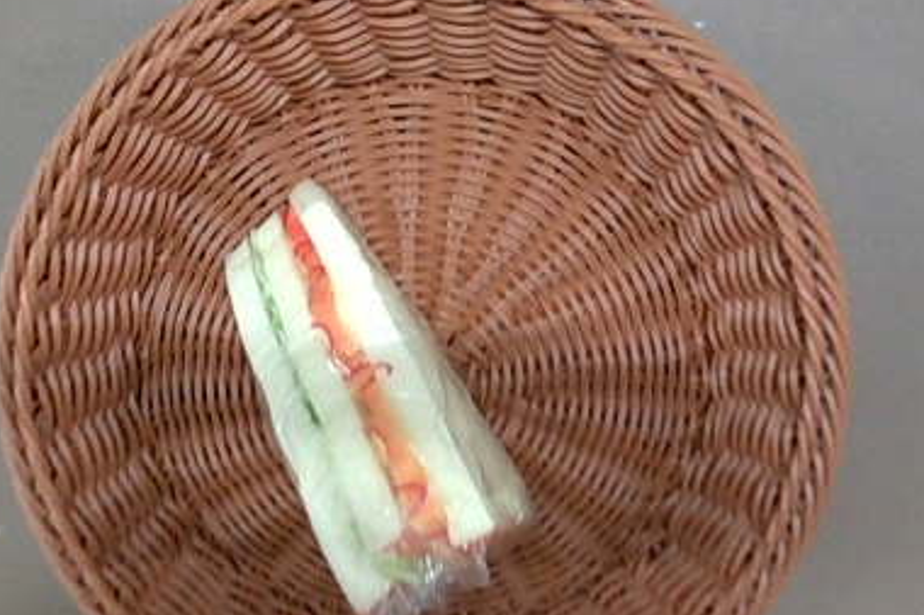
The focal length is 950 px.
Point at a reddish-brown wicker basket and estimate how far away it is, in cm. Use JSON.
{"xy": [139, 190], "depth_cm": 33.1}
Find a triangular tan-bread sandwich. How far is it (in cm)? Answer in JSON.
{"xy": [368, 412], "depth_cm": 27.8}
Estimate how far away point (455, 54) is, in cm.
32.4
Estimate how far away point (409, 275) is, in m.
0.35
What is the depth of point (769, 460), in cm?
33.4
